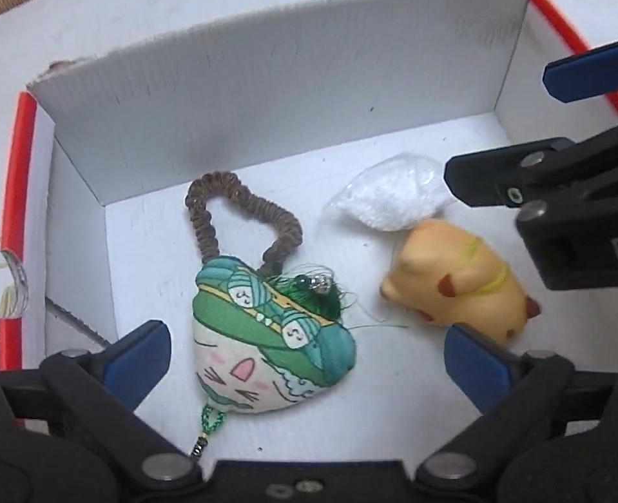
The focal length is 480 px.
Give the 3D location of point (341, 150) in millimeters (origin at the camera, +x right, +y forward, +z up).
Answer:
(20, 291, 62)

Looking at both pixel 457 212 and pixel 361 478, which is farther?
pixel 457 212

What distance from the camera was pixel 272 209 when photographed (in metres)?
0.264

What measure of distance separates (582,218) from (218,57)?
188mm

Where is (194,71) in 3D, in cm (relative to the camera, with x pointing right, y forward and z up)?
(-5.6, 21.8, 8.7)

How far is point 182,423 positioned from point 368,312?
11.0 centimetres

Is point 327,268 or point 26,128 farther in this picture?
point 327,268

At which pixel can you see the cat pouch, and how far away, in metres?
(267, 344), 0.197 metres

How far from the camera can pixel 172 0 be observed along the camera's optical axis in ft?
1.242

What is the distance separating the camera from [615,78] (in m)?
0.138

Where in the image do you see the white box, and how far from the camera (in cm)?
(270, 86), 23.9 cm

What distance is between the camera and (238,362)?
0.645 ft

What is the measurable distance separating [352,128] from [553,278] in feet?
0.688

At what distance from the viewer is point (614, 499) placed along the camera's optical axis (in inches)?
1.90

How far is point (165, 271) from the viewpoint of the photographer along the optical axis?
26.1cm

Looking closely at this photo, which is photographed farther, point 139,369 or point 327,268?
point 327,268

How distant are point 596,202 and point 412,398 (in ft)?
0.550

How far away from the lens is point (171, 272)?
260mm

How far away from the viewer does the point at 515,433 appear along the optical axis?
6.9 cm
